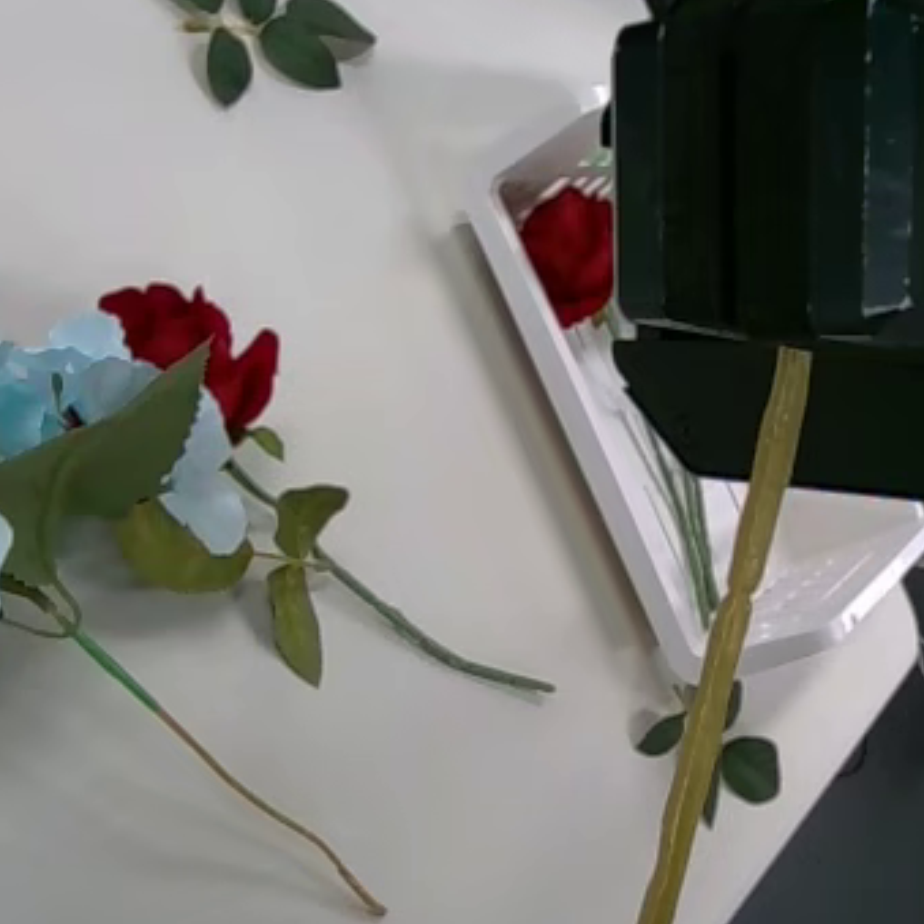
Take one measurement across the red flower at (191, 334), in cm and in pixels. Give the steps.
True size: about 6.9 cm
Endpoints: (135, 287), (267, 397)
Size in pixels = sqrt((267 - 135)^2 + (397 - 287)^2) = 172 px
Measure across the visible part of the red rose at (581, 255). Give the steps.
True size: about 7.6 cm
Endpoints: (553, 196), (605, 304)
Size in pixels = sqrt((605 - 553)^2 + (304 - 196)^2) = 120 px
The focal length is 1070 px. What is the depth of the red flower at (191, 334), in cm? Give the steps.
Distance from the camera = focal length * true size / size in pixels = 1070 * 6.9 / 172 = 42.9 cm
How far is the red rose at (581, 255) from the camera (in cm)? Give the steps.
Distance from the camera = focal length * true size / size in pixels = 1070 * 7.6 / 120 = 67.8 cm
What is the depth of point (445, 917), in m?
0.51
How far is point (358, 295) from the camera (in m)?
0.60
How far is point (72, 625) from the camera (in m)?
0.41
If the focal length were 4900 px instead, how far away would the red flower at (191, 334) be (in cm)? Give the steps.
Distance from the camera = focal length * true size / size in pixels = 4900 * 6.9 / 172 = 196.6 cm
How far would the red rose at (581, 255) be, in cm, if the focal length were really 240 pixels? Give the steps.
Distance from the camera = focal length * true size / size in pixels = 240 * 7.6 / 120 = 15.2 cm
